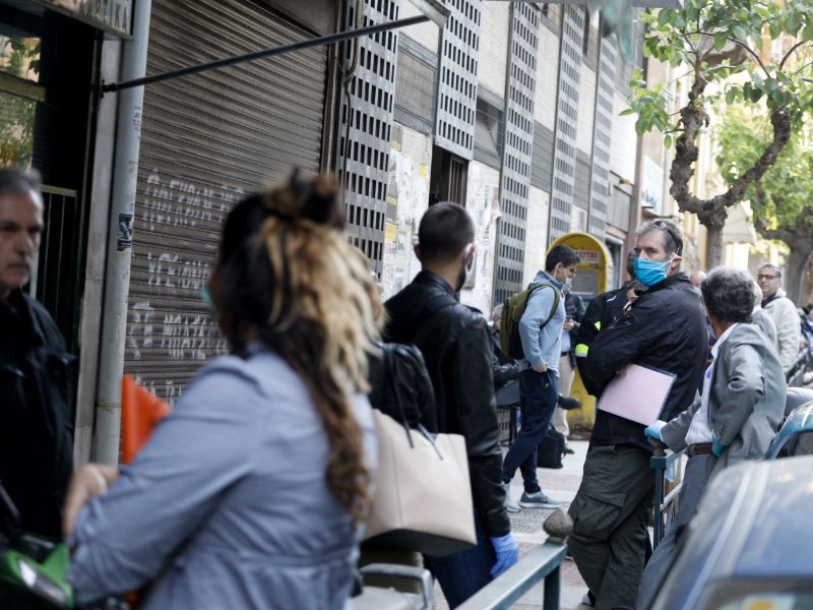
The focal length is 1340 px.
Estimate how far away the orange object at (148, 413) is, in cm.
253.9
